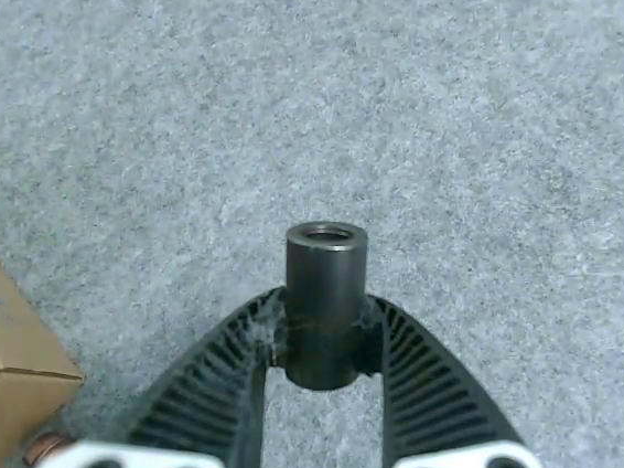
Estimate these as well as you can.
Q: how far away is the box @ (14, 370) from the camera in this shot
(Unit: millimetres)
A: 192 millimetres
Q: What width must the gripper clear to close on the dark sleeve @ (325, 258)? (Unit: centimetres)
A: 1.8 centimetres
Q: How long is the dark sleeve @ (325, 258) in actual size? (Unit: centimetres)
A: 3.8 centimetres
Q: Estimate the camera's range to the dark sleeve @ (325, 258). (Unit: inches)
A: 4.2 inches
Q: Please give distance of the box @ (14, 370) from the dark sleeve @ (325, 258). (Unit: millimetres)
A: 160 millimetres
